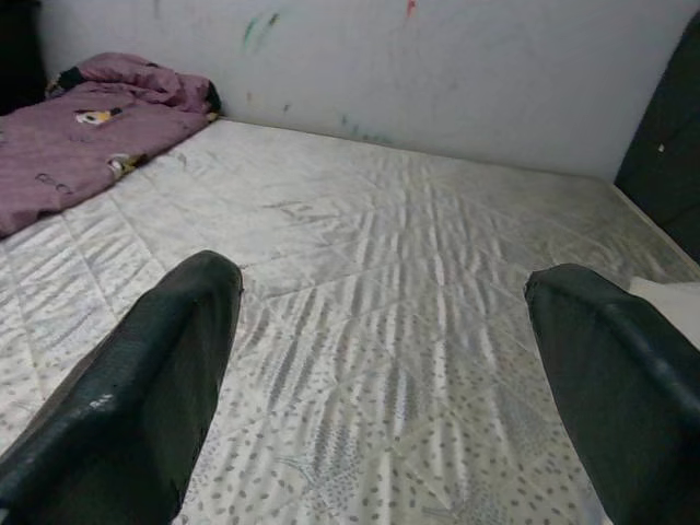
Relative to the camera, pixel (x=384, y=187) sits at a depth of 42 inches.
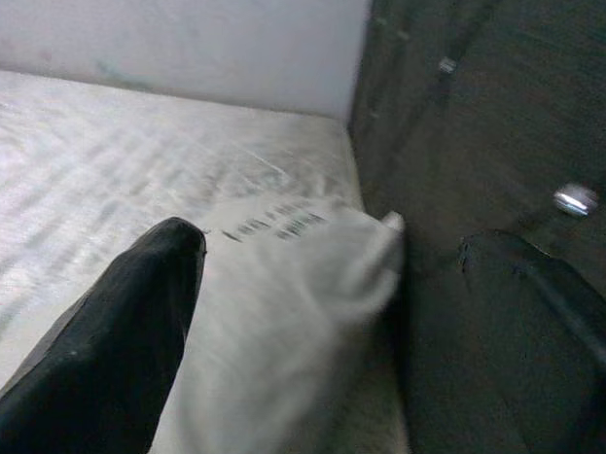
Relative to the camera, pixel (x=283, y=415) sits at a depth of 12 inches.
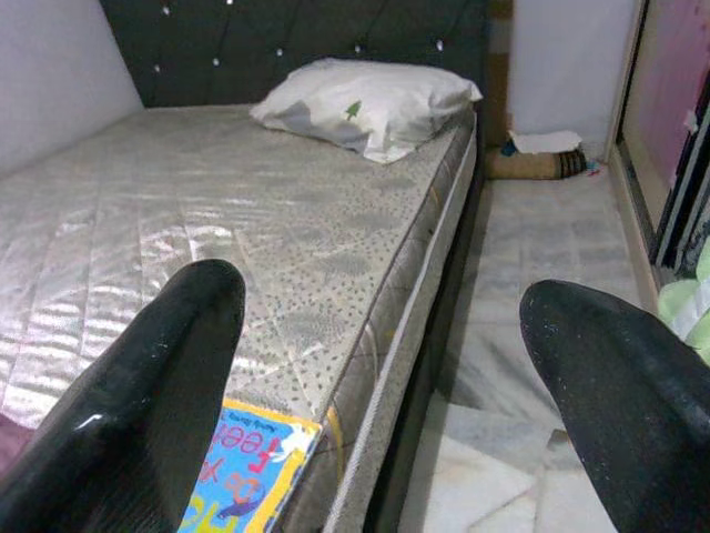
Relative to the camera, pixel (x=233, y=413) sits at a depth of 20 inches.
